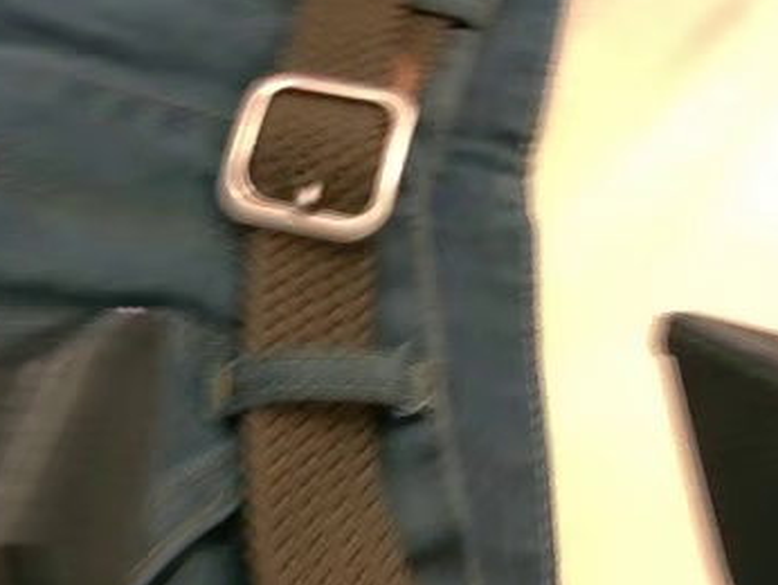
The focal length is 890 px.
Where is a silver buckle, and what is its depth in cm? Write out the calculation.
Pixel: (257, 210)
Endpoints: (231, 135), (402, 177)
Span in pixels = √((402 − 231)² + (177 − 135)²) = 176 px
True span ≈ 4.2 cm
Depth = focal length × true span / span in pixels = 890 × 4.2 / 176 = 21.2 cm
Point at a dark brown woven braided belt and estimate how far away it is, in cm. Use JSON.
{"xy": [315, 289], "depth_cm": 20.0}
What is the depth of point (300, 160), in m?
0.21
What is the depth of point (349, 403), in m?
0.19
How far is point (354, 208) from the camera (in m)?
0.21
